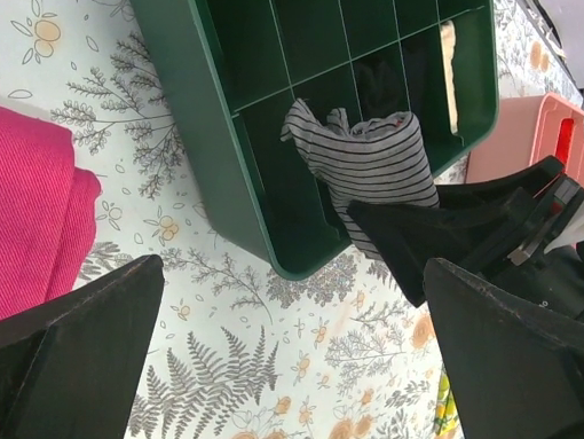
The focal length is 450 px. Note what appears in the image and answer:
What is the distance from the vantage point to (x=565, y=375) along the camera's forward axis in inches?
2.85

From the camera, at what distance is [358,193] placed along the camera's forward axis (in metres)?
0.289

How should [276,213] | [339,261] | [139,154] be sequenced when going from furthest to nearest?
[339,261], [276,213], [139,154]

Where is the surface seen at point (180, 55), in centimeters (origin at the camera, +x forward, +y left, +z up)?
(24.9, 6.2, 9.2)

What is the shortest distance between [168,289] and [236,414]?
144mm

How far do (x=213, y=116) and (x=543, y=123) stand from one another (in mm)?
497

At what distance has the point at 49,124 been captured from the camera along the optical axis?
0.239 m

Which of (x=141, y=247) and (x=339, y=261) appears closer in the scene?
(x=141, y=247)

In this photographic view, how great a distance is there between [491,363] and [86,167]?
0.835 feet

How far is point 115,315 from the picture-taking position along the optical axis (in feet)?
0.371

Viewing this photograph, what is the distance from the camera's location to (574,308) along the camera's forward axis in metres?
0.225

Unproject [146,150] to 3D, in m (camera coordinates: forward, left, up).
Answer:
(0.299, 0.097, 0.046)

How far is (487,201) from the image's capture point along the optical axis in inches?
10.47

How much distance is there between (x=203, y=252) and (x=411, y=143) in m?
0.176

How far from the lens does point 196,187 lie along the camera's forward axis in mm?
330

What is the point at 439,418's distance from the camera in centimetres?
66.3

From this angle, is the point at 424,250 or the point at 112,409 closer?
the point at 112,409

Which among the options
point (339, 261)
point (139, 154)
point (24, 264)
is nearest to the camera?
point (24, 264)

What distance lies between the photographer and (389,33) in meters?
0.348

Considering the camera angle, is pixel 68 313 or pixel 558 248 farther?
pixel 558 248

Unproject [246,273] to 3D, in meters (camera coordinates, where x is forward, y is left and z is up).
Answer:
(0.376, 0.038, -0.045)

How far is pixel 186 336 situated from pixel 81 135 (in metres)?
0.167

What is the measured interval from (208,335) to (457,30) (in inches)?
14.12
